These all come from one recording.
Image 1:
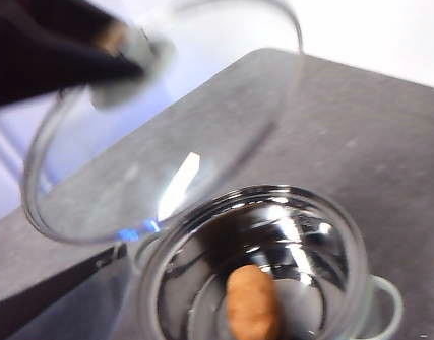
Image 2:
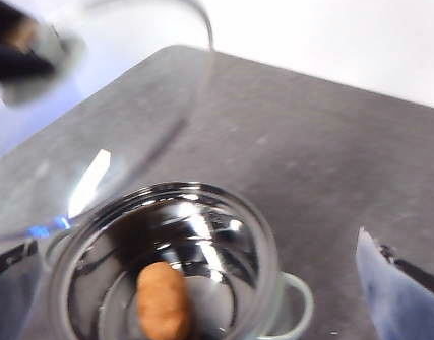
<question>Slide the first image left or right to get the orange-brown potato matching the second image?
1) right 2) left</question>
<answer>2</answer>
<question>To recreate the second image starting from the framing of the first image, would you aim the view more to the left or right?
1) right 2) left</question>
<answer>1</answer>
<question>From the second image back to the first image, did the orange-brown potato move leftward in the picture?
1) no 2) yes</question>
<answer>1</answer>
